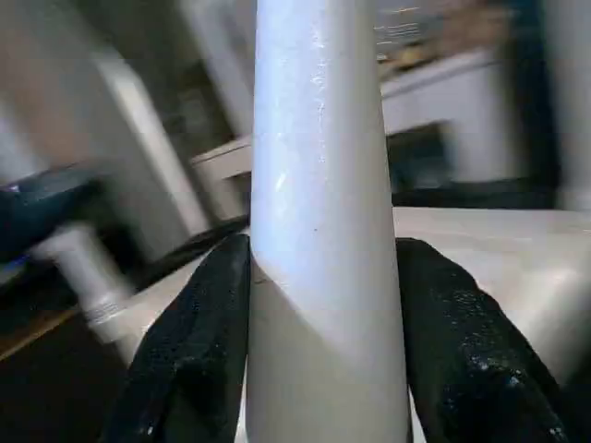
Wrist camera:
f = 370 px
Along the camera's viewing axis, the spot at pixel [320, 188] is 3.3 inches out.
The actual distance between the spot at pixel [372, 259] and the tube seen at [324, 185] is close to 0.8 inches.
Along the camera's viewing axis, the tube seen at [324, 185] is 3.3 inches out.
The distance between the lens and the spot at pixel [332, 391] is 2.9 inches.
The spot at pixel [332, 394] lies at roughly 2.9 inches from the camera.
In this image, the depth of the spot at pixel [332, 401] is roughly 2.9 inches.
